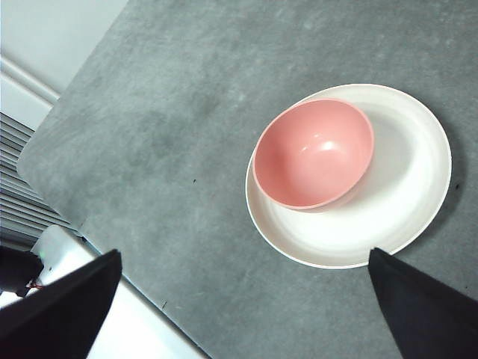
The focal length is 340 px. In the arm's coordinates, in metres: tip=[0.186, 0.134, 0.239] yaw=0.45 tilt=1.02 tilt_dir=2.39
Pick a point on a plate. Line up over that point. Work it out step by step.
Plate: pixel (403, 194)
Going straight down, the gripper lands at: (375, 333)
Error right in the picture ≈ 0.049 m
Error up in the picture ≈ 0.116 m
Picture right, in the arm's axes = (cos(yaw), sin(yaw)) = (cos(0.45), sin(0.45)) = (0.900, 0.435)
Picture up, in the arm's axes = (-sin(yaw), cos(yaw)) = (-0.435, 0.900)
Move = error right × picture right + error up × picture up = 0.049 × (0.900, 0.435) + 0.116 × (-0.435, 0.900) = (-0.006, 0.126) m
Goal = tip + move = (0.186, 0.134) + (-0.006, 0.126) = (0.180, 0.260) m
Distance to move = √((-0.006)² + 0.126²) = 0.126 m
Already lined up (within 0.02 m)? 0.126 ≥ 0.02, so no
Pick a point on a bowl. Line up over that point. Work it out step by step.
Bowl: pixel (314, 153)
Going straight down, the gripper lands at: (375, 333)
Error right in the picture ≈ -0.028 m
Error up in the picture ≈ 0.187 m
Picture right, in the arm's axes = (cos(yaw), sin(yaw)) = (cos(0.45), sin(0.45)) = (0.900, 0.435)
Picture up, in the arm's axes = (-sin(yaw), cos(yaw)) = (-0.435, 0.900)
Move = error right × picture right + error up × picture up = -0.028 × (0.900, 0.435) + 0.187 × (-0.435, 0.900) = (-0.107, 0.156) m
Goal = tip + move = (0.186, 0.134) + (-0.107, 0.156) = (0.079, 0.290) m
Distance to move = √((-0.107)² + 0.156²) = 0.189 m
Already lined up (within 0.02 m)? 0.189 ≥ 0.02, so no
